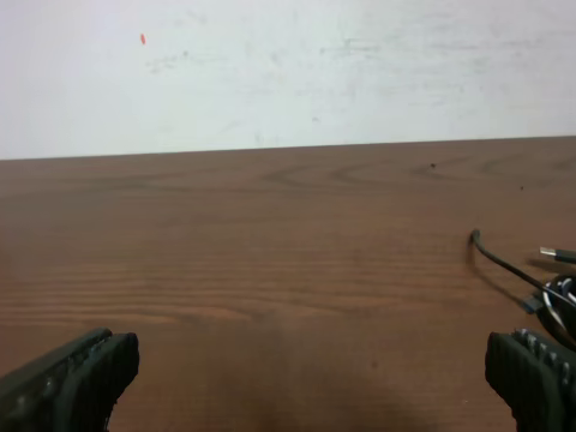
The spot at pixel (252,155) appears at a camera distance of sixty centimetres.
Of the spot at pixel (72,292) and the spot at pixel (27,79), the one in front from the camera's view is the spot at pixel (72,292).
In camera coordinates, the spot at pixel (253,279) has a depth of thirty-seven centimetres.
